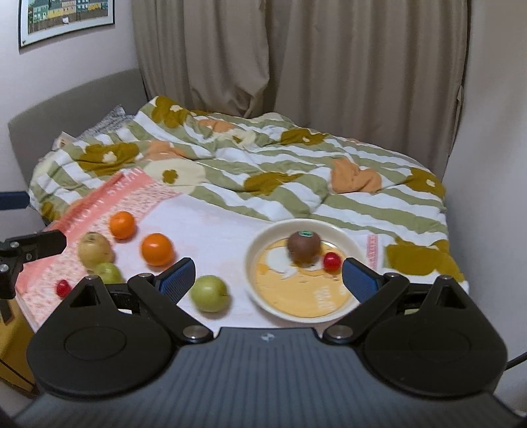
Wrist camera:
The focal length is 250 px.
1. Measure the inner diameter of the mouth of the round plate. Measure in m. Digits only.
0.190
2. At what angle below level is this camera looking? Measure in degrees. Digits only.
39
